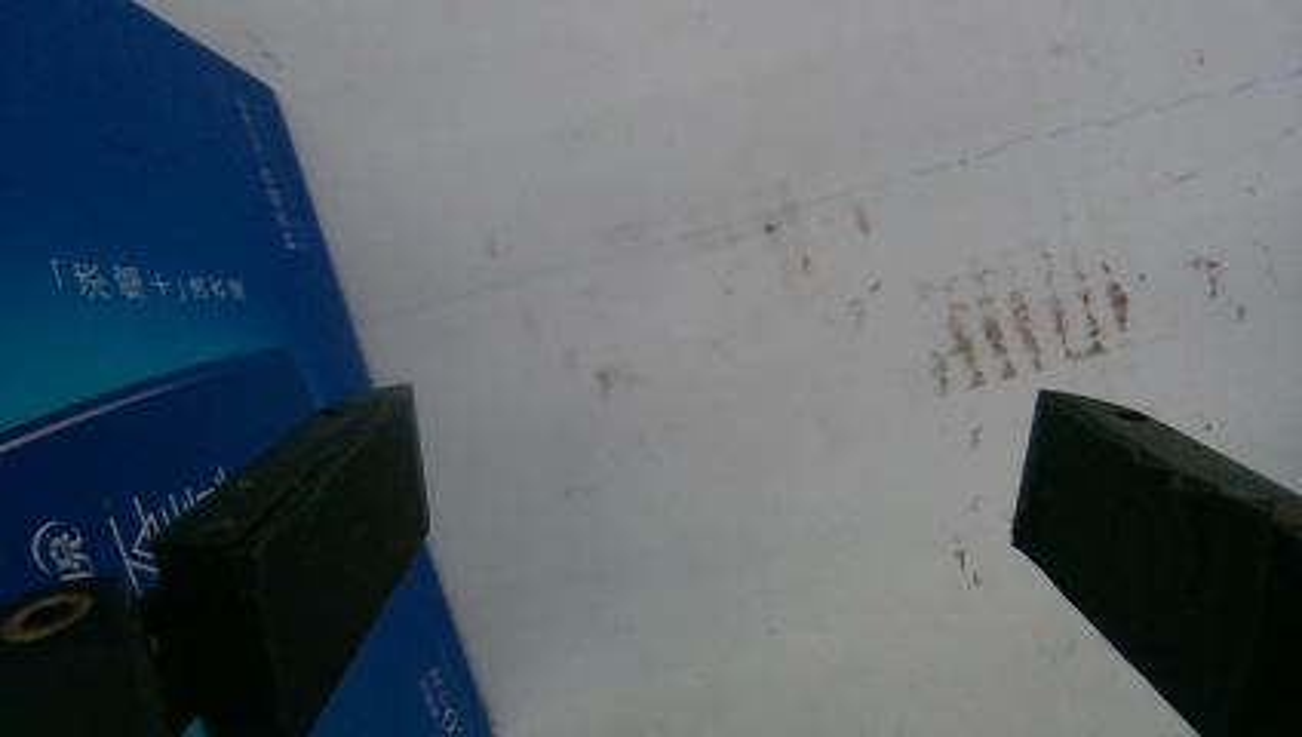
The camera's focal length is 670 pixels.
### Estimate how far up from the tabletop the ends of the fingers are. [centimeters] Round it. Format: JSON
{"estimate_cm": 12}

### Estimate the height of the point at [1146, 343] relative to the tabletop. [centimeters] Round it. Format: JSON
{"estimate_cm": 0}

